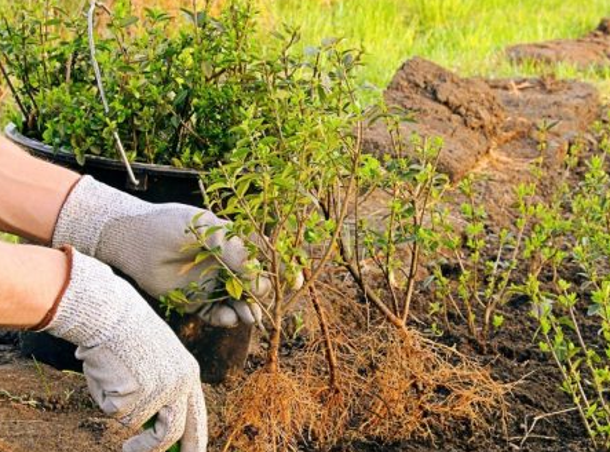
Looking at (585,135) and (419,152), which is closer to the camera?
(419,152)

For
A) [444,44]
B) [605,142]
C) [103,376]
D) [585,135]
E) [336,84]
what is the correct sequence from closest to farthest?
[103,376], [336,84], [605,142], [585,135], [444,44]

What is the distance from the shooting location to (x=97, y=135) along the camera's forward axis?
273cm

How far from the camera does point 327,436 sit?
264 centimetres

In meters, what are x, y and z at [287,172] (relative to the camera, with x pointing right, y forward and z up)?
(-0.03, 2.27, 0.10)

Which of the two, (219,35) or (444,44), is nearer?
(219,35)

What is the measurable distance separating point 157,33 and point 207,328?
68 centimetres

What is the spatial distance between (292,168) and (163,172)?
40 centimetres

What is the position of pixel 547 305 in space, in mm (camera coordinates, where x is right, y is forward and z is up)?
(474, 2470, -155)

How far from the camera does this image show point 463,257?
12.2 ft

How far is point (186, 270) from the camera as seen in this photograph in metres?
2.44

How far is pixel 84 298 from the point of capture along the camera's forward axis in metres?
2.02

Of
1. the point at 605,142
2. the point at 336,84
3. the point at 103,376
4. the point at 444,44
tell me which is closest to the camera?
the point at 103,376

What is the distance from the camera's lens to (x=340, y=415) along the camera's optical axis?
2.63 meters

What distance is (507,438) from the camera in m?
2.70

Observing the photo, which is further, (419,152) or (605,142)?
(605,142)

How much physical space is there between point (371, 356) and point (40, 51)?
102 centimetres

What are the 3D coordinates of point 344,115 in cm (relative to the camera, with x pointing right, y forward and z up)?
(8, 258, 23)

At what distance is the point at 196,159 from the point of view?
2473 millimetres

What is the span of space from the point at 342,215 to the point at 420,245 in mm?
490

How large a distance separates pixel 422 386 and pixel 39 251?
97 cm

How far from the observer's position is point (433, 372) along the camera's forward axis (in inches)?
106

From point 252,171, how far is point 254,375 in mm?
405
